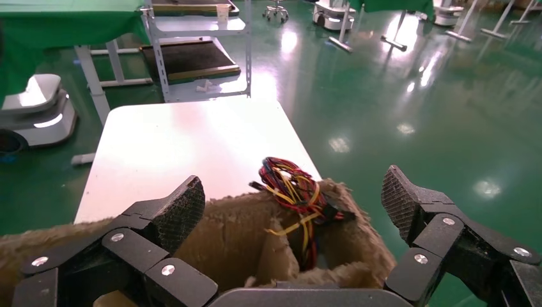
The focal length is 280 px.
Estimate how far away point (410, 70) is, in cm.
299.4
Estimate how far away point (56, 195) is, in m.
1.38
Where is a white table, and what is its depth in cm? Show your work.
Pixel: (192, 147)
Edge pixels: (91, 166), (294, 130)
Size in pixels = sqrt((294 - 91)^2 + (166 - 130)^2) = 206 px
True size: about 57.5 cm
Distance = focal length * true size / size in pixels = 280 * 57.5 / 206 = 78.2 cm
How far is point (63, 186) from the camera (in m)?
1.42
